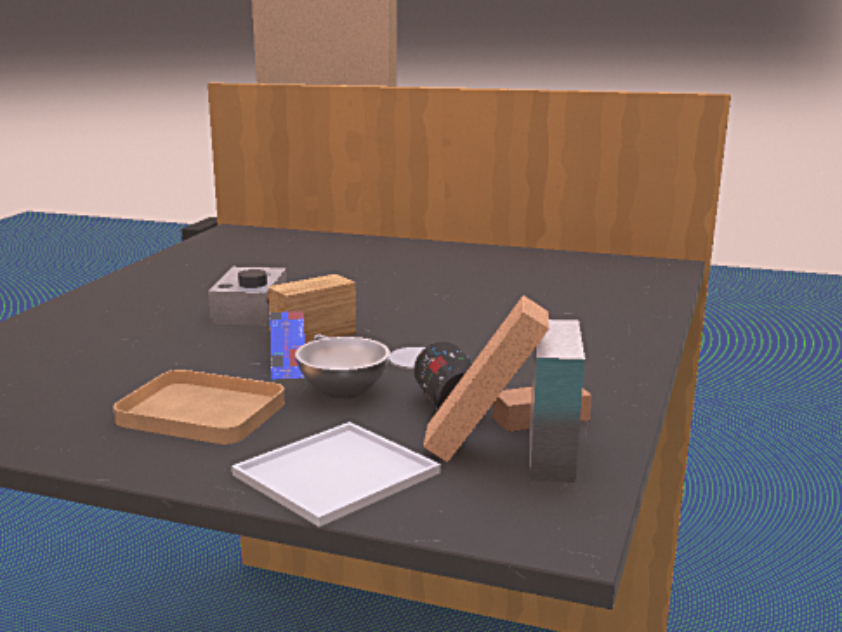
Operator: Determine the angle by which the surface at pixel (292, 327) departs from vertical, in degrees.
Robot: 58
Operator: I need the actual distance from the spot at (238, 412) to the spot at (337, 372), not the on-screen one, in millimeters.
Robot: 140
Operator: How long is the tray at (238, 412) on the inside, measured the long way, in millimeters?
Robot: 181
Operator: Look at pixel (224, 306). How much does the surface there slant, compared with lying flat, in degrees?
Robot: 90
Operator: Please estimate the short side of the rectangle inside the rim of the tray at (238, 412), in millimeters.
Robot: 149
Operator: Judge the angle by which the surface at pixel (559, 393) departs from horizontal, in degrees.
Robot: 90
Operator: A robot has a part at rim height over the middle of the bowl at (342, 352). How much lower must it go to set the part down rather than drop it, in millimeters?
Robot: 55
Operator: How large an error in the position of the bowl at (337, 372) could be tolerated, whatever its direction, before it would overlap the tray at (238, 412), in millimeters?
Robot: 31
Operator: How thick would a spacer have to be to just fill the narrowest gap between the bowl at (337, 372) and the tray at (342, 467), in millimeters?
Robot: 72
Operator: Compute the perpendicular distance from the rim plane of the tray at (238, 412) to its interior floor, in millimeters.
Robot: 20
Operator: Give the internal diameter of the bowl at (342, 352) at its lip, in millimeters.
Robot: 118
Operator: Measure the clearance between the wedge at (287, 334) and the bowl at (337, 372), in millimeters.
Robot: 36
